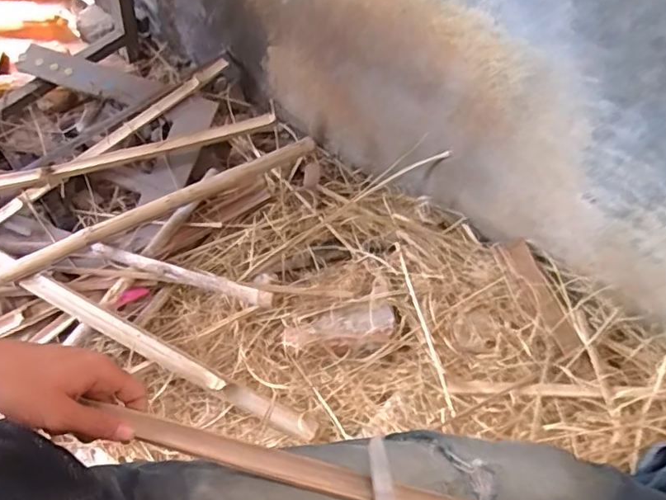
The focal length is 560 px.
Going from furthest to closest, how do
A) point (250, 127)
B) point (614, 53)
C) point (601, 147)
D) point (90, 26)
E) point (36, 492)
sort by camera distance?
point (90, 26)
point (250, 127)
point (601, 147)
point (614, 53)
point (36, 492)

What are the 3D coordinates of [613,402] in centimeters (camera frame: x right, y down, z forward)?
(37.4, 21.5, 84.2)

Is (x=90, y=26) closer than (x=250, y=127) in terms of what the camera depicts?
No

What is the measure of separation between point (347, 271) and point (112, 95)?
22.10 inches

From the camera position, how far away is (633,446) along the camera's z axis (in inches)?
32.07

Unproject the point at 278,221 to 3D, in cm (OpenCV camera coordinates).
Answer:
(-10.1, -4.6, 98.7)

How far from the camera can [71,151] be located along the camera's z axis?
95.7 cm

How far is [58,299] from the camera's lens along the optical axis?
828 mm

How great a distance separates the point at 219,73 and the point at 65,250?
475 mm

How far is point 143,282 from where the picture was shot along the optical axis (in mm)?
879

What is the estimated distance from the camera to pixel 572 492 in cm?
46.6

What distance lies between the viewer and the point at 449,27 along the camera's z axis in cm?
79.5

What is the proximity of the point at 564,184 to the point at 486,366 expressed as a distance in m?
0.272

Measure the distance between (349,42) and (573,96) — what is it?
32.6 centimetres

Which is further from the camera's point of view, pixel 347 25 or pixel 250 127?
pixel 250 127

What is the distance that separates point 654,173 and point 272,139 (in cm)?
61.1

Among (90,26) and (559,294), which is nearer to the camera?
(559,294)

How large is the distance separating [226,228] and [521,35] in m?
0.493

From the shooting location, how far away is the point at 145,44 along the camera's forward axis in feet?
3.896

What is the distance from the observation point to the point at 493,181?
3.064ft

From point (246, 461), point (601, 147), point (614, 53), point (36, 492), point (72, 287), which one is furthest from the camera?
point (72, 287)

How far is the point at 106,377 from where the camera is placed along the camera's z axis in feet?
1.346

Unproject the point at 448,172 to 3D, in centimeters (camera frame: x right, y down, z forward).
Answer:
(17.4, -11.8, 97.6)
